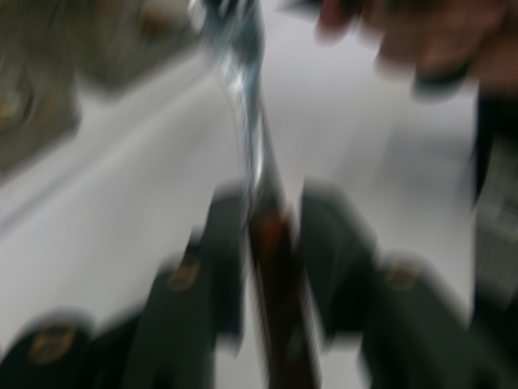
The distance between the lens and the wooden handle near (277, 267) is 86 mm.
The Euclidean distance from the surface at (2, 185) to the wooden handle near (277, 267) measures 187 mm.
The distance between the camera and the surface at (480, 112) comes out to 338 mm.
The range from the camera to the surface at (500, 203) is 1178 mm.
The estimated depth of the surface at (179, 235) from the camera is 193 mm.
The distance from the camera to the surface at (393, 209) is 236 mm.
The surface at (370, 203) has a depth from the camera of 237 mm.
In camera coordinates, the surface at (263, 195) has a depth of 97 mm.
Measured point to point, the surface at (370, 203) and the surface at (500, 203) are 1179 mm apart.
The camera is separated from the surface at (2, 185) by 192 mm.
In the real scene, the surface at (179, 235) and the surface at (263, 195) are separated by 109 mm, point to point.
